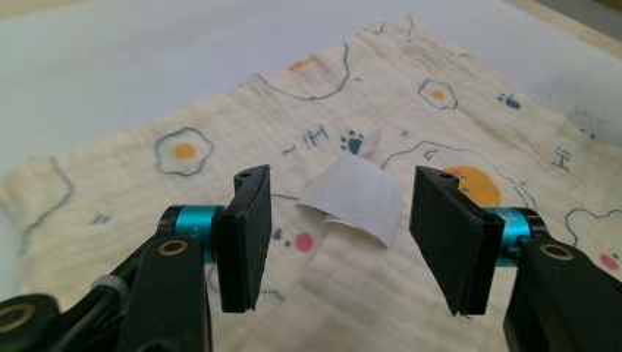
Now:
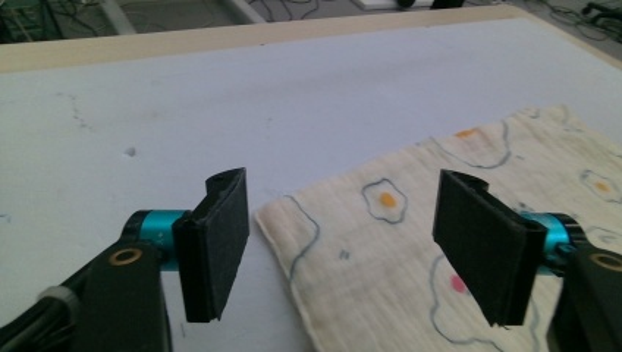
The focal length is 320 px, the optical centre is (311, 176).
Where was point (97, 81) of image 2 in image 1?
out of view
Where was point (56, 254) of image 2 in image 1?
out of view
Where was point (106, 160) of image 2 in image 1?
out of view
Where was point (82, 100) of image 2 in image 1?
out of view
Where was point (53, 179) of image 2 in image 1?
out of view
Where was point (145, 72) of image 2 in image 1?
out of view
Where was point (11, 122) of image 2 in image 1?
out of view
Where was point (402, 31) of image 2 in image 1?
out of view
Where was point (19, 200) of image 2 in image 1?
out of view
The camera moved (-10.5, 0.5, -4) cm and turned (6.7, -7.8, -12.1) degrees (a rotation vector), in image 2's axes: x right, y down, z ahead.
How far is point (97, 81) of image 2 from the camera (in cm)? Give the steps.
Same point in image 1: out of view, so can't triangulate
Depth by eye ≈ 20.9 cm
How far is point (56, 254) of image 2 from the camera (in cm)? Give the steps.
Same point in image 1: out of view, so can't triangulate
Depth by eye ≈ 13.5 cm
